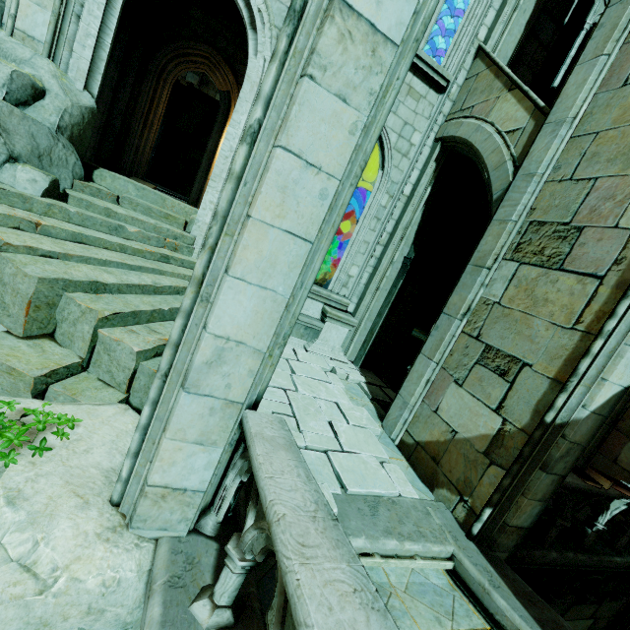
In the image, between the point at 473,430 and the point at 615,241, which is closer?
the point at 615,241

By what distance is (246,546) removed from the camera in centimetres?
199

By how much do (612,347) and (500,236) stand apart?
2.38m

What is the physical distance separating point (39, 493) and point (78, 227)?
470 cm

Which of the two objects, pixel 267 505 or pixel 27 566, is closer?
pixel 267 505

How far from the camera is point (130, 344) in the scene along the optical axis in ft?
13.6

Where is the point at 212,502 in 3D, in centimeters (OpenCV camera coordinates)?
(-91, 167, 280)

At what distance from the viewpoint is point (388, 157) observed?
8195mm

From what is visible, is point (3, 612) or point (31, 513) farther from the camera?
point (31, 513)

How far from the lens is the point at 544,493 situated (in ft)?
12.9

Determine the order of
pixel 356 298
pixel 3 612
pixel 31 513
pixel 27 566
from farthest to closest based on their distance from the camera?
pixel 356 298, pixel 31 513, pixel 27 566, pixel 3 612

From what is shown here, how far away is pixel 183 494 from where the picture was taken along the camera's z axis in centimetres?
249

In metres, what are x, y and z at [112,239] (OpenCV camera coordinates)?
(-3.69, -1.37, 5.75)

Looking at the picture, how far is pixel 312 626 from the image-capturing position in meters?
1.04

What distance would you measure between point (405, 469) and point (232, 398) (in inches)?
161

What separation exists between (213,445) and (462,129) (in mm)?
8315

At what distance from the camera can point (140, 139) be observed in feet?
36.7

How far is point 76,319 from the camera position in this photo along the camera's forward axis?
13.8 ft

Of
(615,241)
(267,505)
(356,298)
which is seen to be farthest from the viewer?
(356,298)

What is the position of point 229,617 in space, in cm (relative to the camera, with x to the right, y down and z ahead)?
(-56, 200, 208)

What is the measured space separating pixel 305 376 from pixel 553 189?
5364mm

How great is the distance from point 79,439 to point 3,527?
2.84 feet

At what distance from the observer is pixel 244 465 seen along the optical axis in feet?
8.34
